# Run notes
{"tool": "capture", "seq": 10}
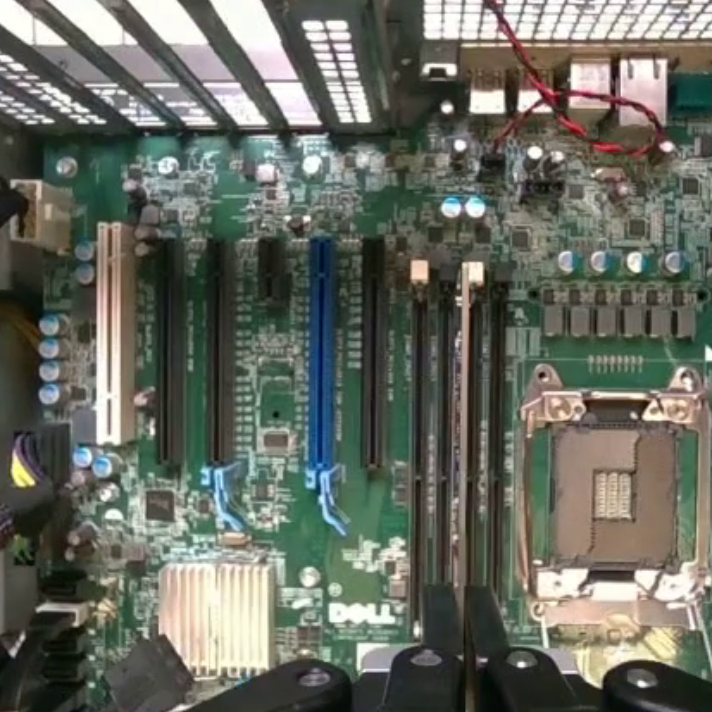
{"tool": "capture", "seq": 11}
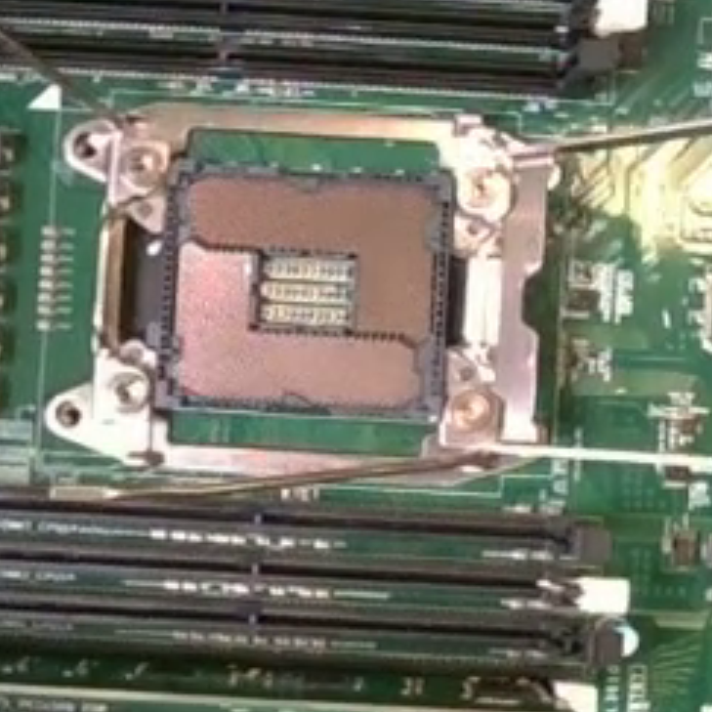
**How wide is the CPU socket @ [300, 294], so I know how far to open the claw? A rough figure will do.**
58mm

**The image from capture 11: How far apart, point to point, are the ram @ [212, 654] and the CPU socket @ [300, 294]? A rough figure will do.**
76mm

